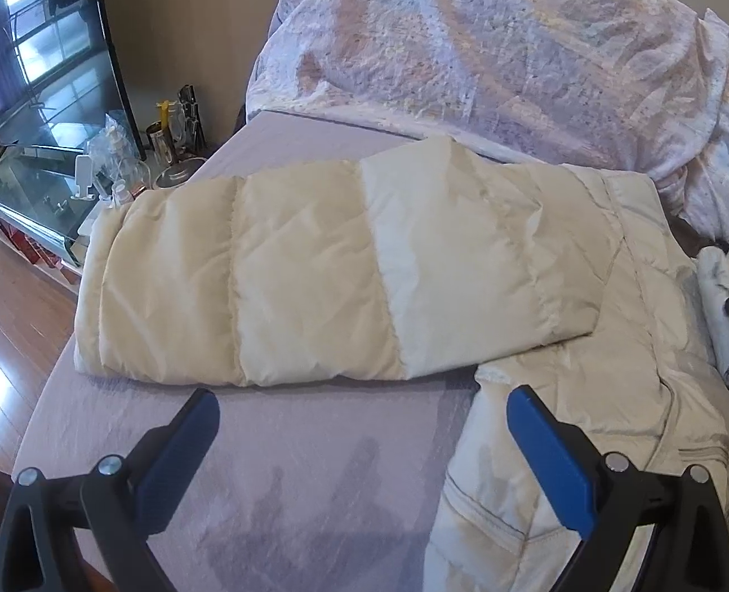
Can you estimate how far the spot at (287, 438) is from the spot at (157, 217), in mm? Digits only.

177

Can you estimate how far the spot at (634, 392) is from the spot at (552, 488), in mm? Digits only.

151

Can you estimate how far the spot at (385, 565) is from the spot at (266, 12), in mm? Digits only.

757

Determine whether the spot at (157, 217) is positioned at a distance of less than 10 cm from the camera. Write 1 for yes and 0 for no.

0

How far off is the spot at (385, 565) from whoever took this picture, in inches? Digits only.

5.8

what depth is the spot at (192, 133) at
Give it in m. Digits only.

0.674

